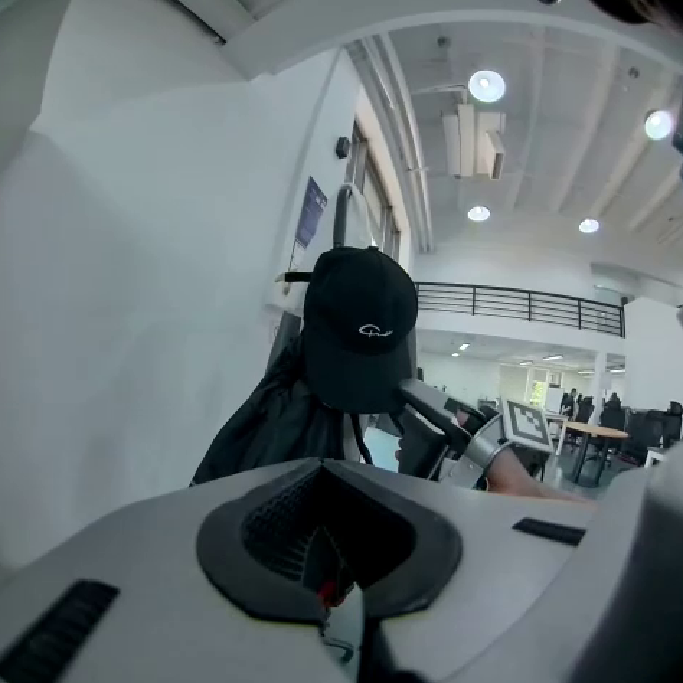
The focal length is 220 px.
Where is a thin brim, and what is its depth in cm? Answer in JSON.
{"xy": [349, 381], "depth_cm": 29.2}
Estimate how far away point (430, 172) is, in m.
3.705
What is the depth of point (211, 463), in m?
0.252
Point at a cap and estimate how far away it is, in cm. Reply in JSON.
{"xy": [362, 300], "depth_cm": 28.0}
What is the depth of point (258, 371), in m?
1.030
